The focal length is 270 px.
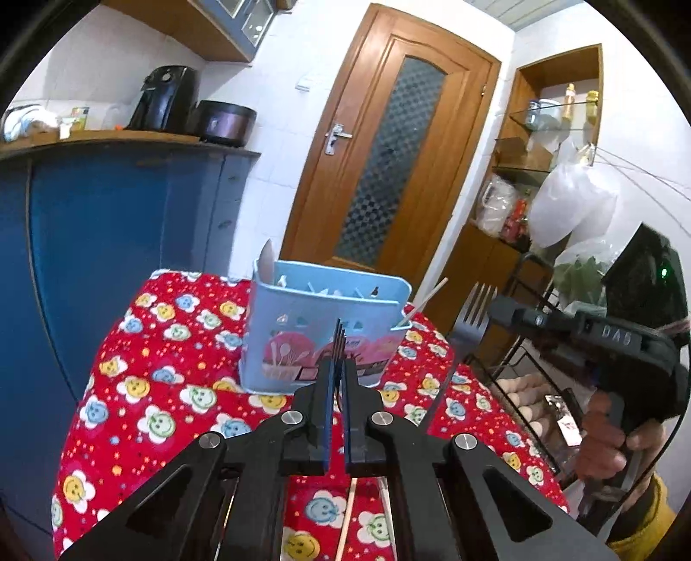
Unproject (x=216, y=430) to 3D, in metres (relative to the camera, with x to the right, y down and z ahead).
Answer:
(-0.116, 0.126, 0.208)

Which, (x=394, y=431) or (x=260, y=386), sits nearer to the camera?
(x=394, y=431)

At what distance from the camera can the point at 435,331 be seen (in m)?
0.543

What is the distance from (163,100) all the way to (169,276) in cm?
71.4

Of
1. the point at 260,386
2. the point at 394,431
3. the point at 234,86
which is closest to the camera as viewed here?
the point at 394,431

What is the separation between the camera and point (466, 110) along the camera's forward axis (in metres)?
1.135

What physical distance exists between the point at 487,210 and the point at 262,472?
141.7 cm

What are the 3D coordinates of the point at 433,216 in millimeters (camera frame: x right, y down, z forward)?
(542, -460, 1433)

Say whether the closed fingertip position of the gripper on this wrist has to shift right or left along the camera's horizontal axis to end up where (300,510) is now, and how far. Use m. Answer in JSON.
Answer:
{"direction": "left", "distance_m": 0.034}

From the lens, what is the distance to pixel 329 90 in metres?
1.110

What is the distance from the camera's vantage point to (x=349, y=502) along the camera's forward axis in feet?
0.617

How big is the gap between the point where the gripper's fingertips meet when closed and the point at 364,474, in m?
0.066

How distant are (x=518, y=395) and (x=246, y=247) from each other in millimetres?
1500

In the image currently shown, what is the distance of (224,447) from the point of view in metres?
0.063

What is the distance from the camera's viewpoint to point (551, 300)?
598 mm

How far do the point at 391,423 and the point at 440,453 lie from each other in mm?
19

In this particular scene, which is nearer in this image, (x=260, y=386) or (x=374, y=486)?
(x=374, y=486)

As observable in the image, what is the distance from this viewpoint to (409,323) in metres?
0.329

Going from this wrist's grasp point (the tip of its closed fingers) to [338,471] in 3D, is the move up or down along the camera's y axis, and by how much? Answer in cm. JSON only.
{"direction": "down", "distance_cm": 13.4}

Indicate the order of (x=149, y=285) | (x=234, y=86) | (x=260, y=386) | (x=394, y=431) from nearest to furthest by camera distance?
(x=394, y=431) < (x=260, y=386) < (x=149, y=285) < (x=234, y=86)

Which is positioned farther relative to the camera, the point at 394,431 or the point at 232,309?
the point at 232,309

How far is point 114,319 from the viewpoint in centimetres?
50.9

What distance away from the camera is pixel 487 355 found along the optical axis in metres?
0.879

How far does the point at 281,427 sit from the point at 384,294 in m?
0.287

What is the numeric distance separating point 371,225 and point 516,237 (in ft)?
2.579

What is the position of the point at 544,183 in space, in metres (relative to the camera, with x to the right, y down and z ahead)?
(0.639, -0.353, 0.598)

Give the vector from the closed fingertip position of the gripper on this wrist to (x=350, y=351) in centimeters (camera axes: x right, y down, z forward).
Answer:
(1.1, 2.5, 15.6)
